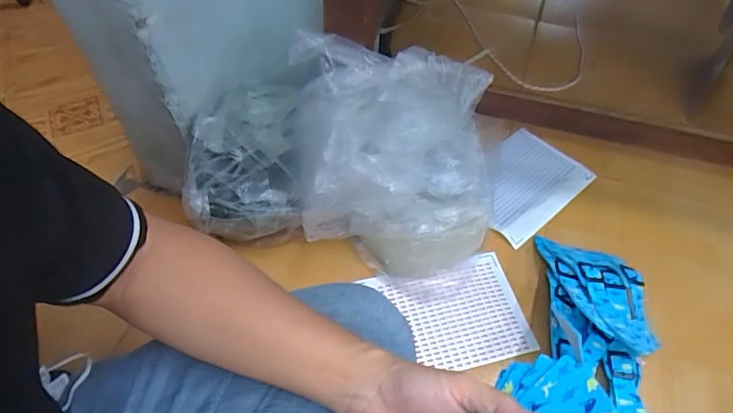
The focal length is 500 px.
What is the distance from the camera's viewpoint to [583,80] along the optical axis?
3.217 ft

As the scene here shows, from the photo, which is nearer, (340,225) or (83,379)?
(83,379)

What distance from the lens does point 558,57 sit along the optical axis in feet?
3.55

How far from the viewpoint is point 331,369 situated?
14.09 inches

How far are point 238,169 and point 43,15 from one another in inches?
32.09

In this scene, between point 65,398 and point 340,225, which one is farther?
point 340,225

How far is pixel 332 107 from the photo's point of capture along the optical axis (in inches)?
23.40

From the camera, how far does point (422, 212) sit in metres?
0.65

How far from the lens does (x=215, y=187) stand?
0.63 metres

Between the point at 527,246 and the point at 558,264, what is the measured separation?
67mm

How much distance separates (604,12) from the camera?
1.13 metres

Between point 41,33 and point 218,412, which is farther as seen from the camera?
point 41,33

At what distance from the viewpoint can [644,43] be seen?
1007mm

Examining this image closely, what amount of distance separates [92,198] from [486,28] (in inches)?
38.85

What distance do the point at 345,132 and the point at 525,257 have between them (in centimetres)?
31.6

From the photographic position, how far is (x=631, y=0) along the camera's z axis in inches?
44.40

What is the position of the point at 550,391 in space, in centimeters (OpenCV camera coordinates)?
(12.5, 12.6, 34.0)

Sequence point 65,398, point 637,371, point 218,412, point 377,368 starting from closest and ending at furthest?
1. point 377,368
2. point 218,412
3. point 65,398
4. point 637,371

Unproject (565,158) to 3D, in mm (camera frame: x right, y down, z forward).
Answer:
(322, -77, 807)

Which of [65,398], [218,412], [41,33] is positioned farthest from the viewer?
[41,33]

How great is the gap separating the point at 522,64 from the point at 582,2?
1.039 ft

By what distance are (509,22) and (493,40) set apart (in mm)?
64

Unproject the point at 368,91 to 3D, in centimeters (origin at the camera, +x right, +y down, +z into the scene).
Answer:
(0.3, -13.6, 59.2)
